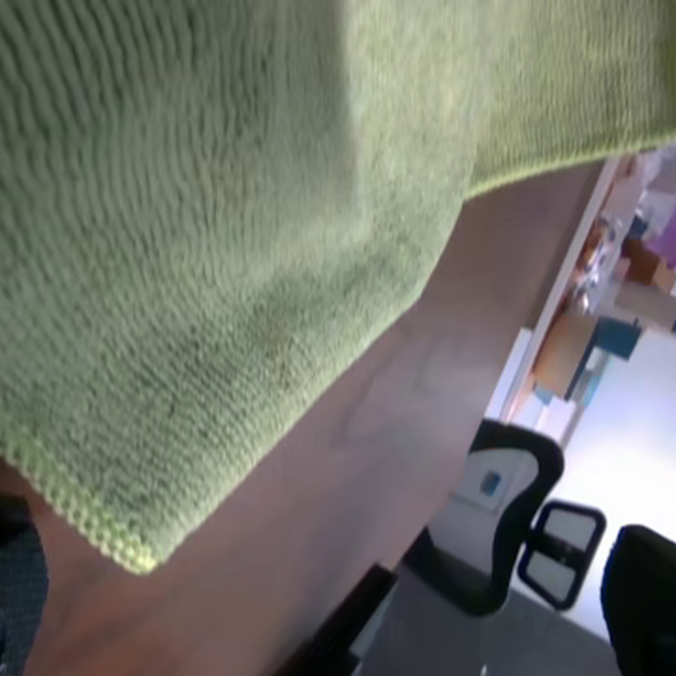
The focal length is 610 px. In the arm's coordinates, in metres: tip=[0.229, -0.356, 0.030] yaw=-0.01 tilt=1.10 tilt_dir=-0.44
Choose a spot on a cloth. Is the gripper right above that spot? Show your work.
Cloth: pixel (102, 203)
Spot straight below the gripper: (144, 460)
Error right in the picture ≈ 0.012 m, ignoring height (the point only appears left of the landing spot because of the viewpoint)
Error up in the picture ≈ 0.043 m
Picture right, in the arm's axes = (cos(yaw), sin(yaw)) = (cos(-0.01), sin(-0.01)) = (1.000, -0.010)
Picture up, in the arm's axes = (-sin(yaw), cos(yaw)) = (0.010, 1.000)
Move = error right × picture right + error up × picture up = 0.012 × (1.000, -0.010) + 0.043 × (0.010, 1.000) = (0.012, 0.043) m
Target = tip + move = (0.229, -0.356) + (0.012, 0.043) = (0.241, -0.313) m
Distance to move = √(0.012² + 0.043²) = 0.045 m
Lined up (within 0.02 m)? 0.045 ≥ 0.02, so no
